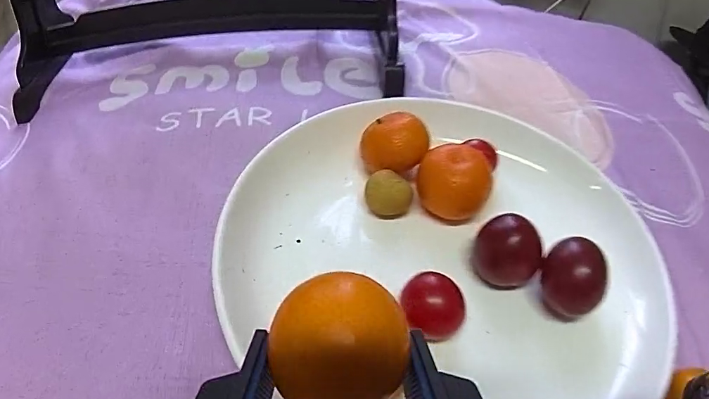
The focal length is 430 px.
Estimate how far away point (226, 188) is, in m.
0.264
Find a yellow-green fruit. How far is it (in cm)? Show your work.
Location: (387, 194)
Edges: (365, 187), (411, 202)
Span in the image = sqrt((411 - 365)^2 + (202 - 187)^2) = 48 px
Physical span: about 2.8 cm
Distance from the camera = focal length * physical span / span in the image = 430 * 2.8 / 48 = 25.1 cm
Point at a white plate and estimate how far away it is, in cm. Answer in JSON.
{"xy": [587, 381], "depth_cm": 19.1}
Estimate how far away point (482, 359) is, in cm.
20.0
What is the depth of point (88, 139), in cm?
28.7
